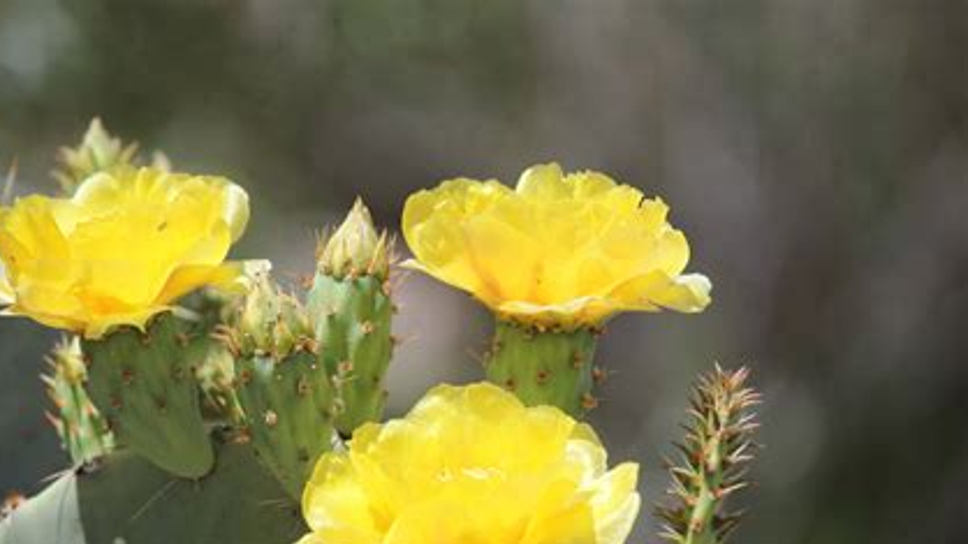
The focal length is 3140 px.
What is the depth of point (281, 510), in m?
0.784
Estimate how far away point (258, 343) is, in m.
0.754
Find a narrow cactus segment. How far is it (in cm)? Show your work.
Location: (355, 315)
Opposite edges: (355, 202), (355, 429)
Span in pixels = 429 - 202 = 227 px
Physical span ≈ 5.6 cm
Depth = focal length · physical span / span in pixels = 3140 · 5.6 / 227 = 77.5 cm
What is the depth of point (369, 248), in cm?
77.5
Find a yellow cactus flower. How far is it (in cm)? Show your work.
Location: (471, 491)
Opposite edges: (304, 496), (635, 487)
Span in pixels = √((635 - 304)² + (496 - 487)²) = 331 px
Physical span ≈ 7.3 cm
Depth = focal length · physical span / span in pixels = 3140 · 7.3 / 331 = 69.3 cm
